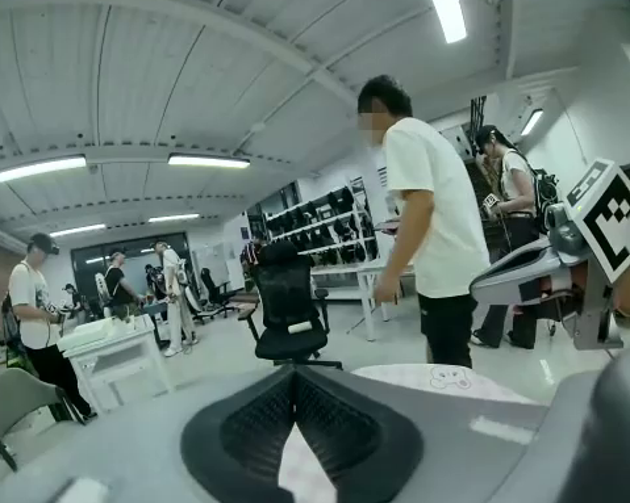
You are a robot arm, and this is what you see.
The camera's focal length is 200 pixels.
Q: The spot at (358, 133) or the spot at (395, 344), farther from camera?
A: the spot at (358, 133)
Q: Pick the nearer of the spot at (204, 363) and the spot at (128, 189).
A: the spot at (204, 363)
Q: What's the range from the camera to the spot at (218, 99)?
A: 1.80 m
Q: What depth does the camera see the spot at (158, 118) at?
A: 1.66 m
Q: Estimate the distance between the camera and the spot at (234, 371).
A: 1.72 m
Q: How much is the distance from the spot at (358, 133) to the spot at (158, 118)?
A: 2.98 m
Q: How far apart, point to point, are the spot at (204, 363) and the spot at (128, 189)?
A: 3.45 m
